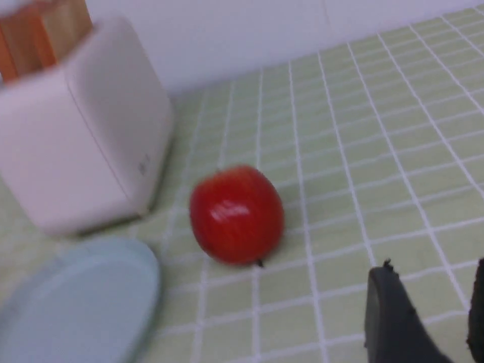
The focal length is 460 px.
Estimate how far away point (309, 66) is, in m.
0.729
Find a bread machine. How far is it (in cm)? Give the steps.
Position in the image: (75, 146)
Edge pixels: (47, 71), (137, 215)
Size in pixels = sqrt((137 - 47)^2 + (215 - 71)^2) = 170 px
Physical size: about 17.0 cm
Depth = focal length * physical size / size in pixels = 460 * 17.0 / 170 = 46.0 cm
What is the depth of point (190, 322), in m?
0.367
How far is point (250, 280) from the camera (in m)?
0.381
